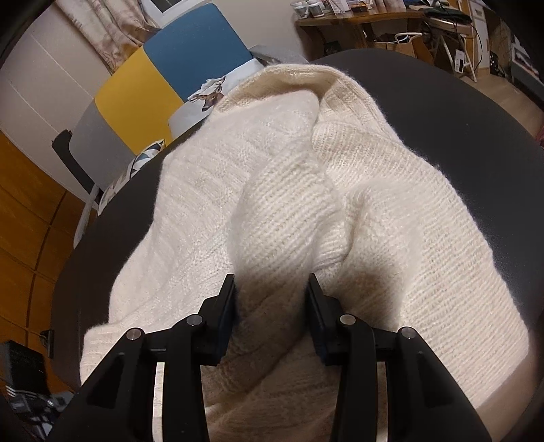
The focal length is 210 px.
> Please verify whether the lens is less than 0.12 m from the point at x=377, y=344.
yes
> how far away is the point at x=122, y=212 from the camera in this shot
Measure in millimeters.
369 mm
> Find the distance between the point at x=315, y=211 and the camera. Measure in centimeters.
11.3 cm
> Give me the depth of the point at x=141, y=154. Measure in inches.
31.6 in
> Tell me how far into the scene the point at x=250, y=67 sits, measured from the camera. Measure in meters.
0.645 m
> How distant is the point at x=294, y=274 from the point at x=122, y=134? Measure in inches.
46.4 in
